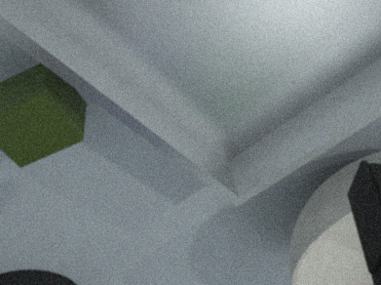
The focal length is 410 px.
Q: Compare the point at (290,60) with the block at (33,115): which one is closer to the camera?
(A) the point at (290,60) (B) the block at (33,115)
A: (B) the block at (33,115)
Q: Calculate the distance from the block at (33,115) to the point at (290,60).
(A) 9.0 cm (B) 41.1 cm (C) 15.0 cm (D) 24.8 cm
A: (C) 15.0 cm
Q: Say how far the point at (241,99) is from the point at (380,98).
(A) 1.9 cm (B) 4.0 cm (C) 8.4 cm
A: (C) 8.4 cm
Q: Not the pixel distance, the real one: how far is the point at (116,129) from the point at (98,245)?
(A) 6.2 cm (B) 26.1 cm (C) 12.7 cm (D) 3.0 cm
A: (C) 12.7 cm
